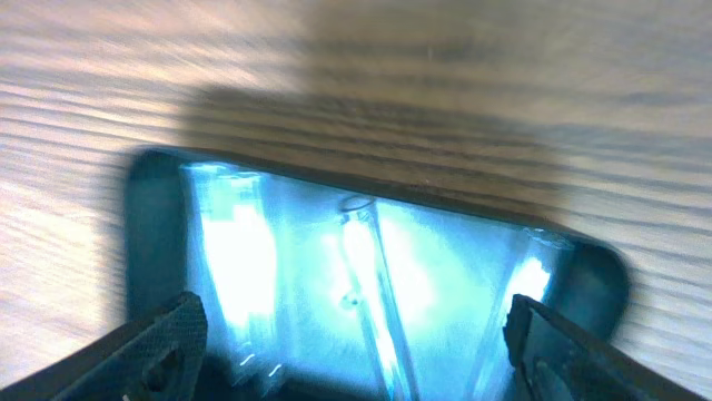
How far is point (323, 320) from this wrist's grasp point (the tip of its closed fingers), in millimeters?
89

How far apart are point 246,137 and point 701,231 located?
7.54 inches

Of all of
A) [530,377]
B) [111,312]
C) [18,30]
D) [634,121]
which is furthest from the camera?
[111,312]

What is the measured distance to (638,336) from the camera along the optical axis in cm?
15.9

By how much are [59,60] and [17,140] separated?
52 mm

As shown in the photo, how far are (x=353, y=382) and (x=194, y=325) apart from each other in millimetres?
121

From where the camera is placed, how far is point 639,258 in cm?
15.0

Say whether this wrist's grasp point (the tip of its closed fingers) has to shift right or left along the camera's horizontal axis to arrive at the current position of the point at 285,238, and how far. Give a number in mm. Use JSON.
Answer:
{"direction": "left", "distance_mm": 33}

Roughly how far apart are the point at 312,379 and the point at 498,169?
141 millimetres

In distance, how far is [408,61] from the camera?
14.4 centimetres

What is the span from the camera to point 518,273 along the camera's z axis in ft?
0.52

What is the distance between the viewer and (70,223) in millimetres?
194

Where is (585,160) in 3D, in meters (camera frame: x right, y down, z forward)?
(0.092, -0.017, 0.144)

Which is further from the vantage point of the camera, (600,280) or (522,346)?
(600,280)

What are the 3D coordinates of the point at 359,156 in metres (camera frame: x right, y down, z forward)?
(0.002, -0.020, 0.157)

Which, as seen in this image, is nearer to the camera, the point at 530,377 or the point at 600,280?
the point at 530,377

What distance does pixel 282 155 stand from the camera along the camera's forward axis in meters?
0.16

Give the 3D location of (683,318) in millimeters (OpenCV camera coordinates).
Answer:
(140, 48, 154)

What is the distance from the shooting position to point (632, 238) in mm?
148

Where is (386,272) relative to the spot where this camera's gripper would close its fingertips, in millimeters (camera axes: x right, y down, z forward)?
(15, 1, 70)

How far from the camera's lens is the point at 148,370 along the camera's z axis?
7.3cm

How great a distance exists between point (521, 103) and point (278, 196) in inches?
4.31

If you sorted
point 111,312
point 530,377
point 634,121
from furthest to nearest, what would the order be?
point 111,312 → point 634,121 → point 530,377

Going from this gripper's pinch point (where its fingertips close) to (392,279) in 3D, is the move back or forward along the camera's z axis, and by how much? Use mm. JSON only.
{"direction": "forward", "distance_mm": 70}

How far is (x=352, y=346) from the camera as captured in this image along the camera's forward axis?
0.602ft

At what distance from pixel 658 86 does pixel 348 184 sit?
0.12 metres

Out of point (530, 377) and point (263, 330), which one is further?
point (263, 330)
